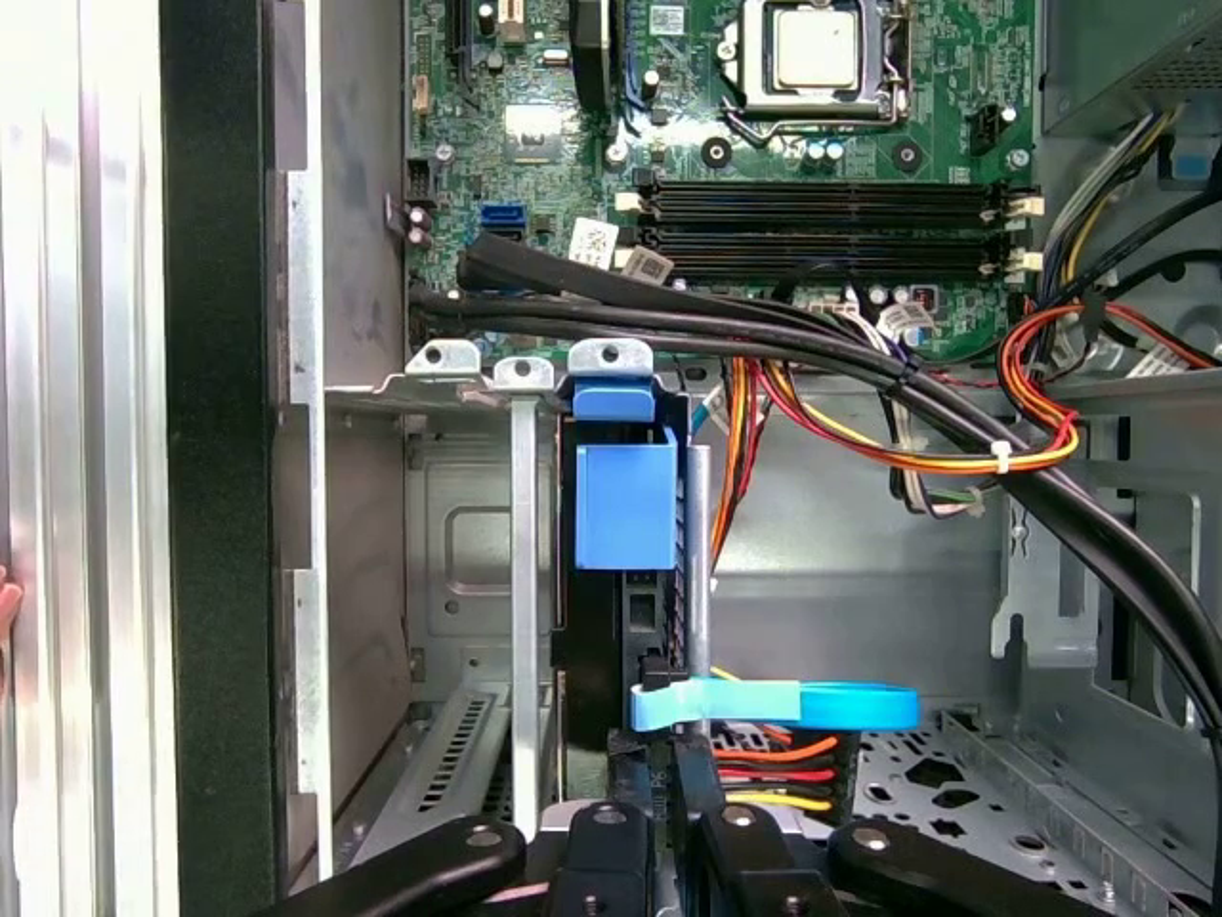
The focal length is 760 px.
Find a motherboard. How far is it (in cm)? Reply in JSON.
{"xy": [825, 148], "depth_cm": 29.1}
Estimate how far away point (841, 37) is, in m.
0.29
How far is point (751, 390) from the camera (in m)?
0.24
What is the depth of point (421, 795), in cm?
21.3
